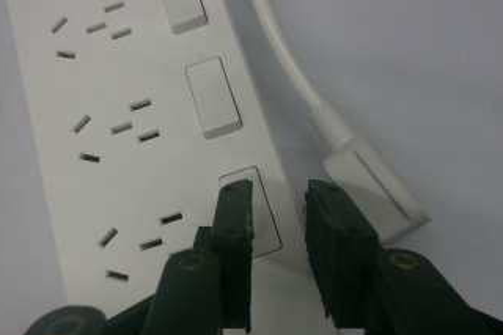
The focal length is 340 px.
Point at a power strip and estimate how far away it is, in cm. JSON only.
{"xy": [151, 129], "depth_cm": 12.4}
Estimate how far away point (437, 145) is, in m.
0.14
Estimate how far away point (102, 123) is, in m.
0.13
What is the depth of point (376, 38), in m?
0.15
